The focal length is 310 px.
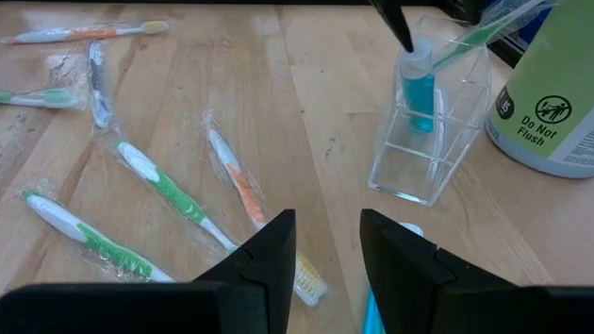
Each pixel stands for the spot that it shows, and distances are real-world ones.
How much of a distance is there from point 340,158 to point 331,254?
93mm

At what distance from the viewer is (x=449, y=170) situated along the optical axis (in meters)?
0.26

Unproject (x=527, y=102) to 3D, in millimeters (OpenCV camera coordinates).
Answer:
(193, -54, 252)

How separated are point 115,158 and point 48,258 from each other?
0.295 feet

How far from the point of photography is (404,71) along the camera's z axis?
0.768 ft

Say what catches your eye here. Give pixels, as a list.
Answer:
- clear toothbrushing station (431,120)

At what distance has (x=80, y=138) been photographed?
0.869ft

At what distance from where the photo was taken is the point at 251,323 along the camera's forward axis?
4.8cm

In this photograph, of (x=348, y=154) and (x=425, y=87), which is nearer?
(x=425, y=87)

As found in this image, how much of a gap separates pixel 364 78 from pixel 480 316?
345 mm

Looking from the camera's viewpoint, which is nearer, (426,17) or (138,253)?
(138,253)

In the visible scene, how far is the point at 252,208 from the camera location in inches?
8.70

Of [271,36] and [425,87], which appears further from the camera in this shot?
[271,36]

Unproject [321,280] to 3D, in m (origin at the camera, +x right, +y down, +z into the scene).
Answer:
(0.014, 0.068, 0.180)

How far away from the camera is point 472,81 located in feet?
1.23

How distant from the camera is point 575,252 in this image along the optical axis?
0.21m

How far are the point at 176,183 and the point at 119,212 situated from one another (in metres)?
0.04

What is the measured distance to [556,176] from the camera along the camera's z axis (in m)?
0.27
